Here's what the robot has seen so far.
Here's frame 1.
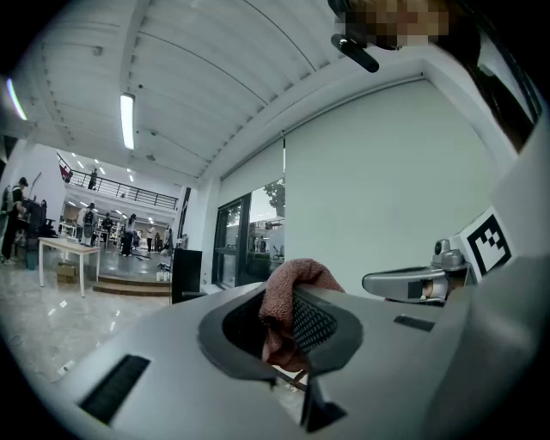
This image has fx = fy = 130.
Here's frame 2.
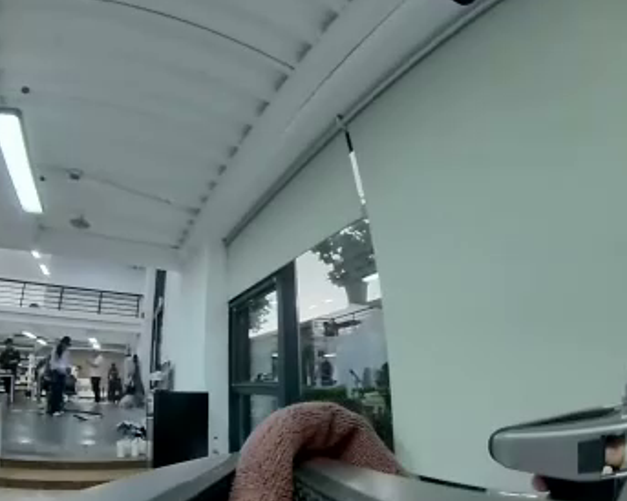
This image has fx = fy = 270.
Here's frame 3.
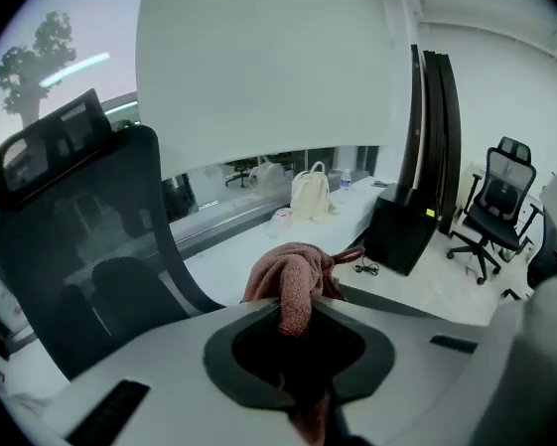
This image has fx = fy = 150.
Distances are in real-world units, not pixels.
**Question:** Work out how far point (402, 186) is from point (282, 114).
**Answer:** My estimate is 1.02 meters.

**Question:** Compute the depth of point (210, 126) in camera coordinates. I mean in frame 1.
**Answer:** 1.73 meters, roughly.

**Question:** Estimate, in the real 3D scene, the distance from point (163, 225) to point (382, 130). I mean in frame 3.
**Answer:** Roughly 1.61 meters in a straight line.

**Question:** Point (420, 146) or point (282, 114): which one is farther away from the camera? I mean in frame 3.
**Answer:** I think point (420, 146).

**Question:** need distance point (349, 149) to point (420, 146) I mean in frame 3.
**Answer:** The distance is about 0.75 meters.

